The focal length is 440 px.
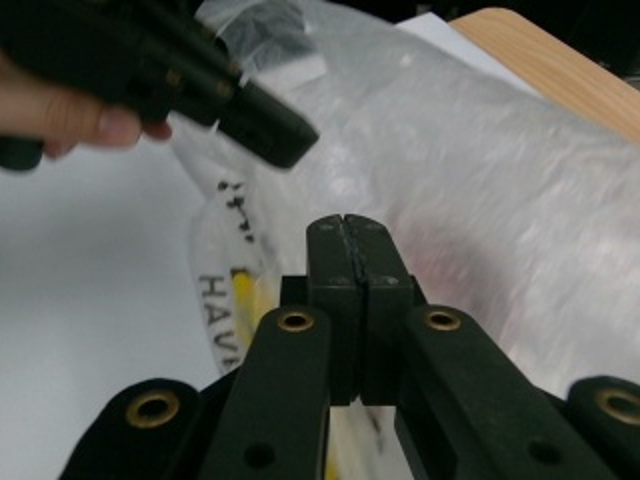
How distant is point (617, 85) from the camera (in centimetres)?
37.0

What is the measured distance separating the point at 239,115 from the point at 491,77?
0.248 metres

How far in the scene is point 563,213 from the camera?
0.895ft

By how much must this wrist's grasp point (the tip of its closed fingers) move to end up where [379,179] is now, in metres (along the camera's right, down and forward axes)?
(0.032, -0.048, 0.184)

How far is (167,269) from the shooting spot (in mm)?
280

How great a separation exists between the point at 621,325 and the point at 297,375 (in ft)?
0.801

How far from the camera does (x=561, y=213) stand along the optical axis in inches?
10.74

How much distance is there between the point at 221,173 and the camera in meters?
0.307

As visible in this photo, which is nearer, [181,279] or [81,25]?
[81,25]

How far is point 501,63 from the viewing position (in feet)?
1.304

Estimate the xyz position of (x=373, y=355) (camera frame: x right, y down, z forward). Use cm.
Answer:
(1.0, 2.2, 8.2)

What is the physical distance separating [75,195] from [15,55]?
0.209 metres

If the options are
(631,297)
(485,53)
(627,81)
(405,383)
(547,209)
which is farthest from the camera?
(627,81)

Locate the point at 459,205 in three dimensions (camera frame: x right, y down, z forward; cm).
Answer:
(8.9, -2.3, 28.0)

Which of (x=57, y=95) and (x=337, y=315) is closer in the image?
(x=337, y=315)

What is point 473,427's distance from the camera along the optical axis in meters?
0.052

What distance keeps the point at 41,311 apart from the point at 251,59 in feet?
0.746

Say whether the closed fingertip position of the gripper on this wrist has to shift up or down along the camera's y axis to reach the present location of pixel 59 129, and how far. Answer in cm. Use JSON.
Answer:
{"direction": "up", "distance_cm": 4.6}

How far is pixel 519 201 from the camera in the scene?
278 mm

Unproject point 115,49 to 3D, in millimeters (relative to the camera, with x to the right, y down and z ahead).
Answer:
(-67, -62, 141)

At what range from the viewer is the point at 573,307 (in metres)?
0.242

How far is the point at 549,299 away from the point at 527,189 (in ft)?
0.253

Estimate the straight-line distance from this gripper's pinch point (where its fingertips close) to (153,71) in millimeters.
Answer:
98

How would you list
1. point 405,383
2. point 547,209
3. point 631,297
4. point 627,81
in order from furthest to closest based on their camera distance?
point 627,81 > point 547,209 > point 631,297 > point 405,383

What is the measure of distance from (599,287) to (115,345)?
282 mm

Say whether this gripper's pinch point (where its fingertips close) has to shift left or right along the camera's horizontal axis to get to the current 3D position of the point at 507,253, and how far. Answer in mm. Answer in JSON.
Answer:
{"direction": "right", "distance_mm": 103}

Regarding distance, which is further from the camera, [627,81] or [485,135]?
[627,81]
